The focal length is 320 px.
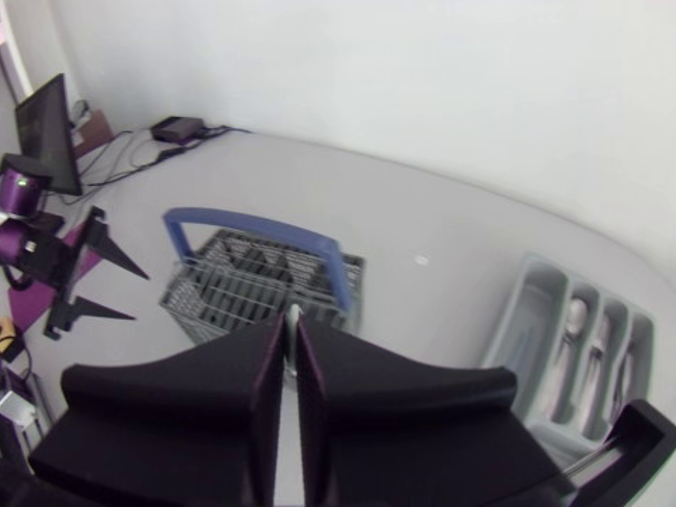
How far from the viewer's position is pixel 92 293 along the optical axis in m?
0.517

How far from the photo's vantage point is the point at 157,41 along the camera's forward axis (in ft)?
2.913

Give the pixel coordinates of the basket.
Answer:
[258,282]

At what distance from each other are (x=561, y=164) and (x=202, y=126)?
1095 millimetres

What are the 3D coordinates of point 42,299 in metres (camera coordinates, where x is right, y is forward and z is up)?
(-0.674, 0.502, -0.121)

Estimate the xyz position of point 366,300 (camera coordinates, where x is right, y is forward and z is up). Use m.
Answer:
(0.044, 0.482, -0.071)

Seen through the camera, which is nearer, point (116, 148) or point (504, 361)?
point (504, 361)

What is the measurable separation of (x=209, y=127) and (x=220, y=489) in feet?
4.101

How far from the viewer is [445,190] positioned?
660mm

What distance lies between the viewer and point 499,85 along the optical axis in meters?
0.499

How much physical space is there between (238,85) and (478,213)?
0.777 meters

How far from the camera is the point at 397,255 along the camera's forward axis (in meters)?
0.541

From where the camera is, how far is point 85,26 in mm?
1044

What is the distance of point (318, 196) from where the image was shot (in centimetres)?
67.9

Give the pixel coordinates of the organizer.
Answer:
[518, 303]

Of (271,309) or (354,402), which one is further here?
(271,309)

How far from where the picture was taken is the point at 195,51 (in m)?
0.841

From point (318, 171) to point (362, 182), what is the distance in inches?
4.68

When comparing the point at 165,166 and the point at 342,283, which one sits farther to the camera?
the point at 165,166
